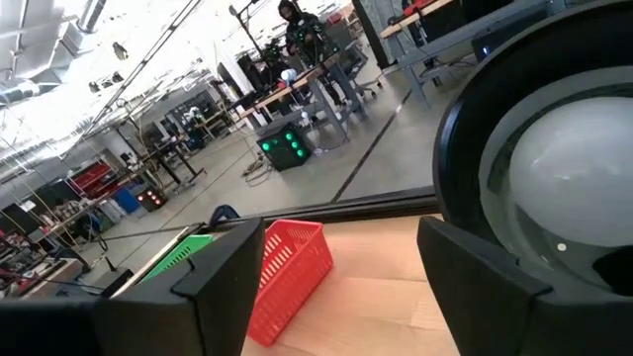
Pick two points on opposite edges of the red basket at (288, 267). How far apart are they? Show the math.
Physical size ≈ 12.9 cm
Edge pixels: (284, 328), (304, 221)
Apparent size = sqrt((304 - 284)^2 + (328 - 221)^2) = 109 px
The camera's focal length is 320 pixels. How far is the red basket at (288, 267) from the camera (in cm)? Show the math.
Distance from the camera = focal length * physical size / apparent size = 320 * 12.9 / 109 = 37.9 cm
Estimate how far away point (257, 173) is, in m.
4.447
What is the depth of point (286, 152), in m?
3.802
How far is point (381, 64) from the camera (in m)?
5.243
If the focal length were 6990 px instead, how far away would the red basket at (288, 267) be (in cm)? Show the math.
Distance from the camera = focal length * physical size / apparent size = 6990 * 12.9 / 109 = 827.3 cm
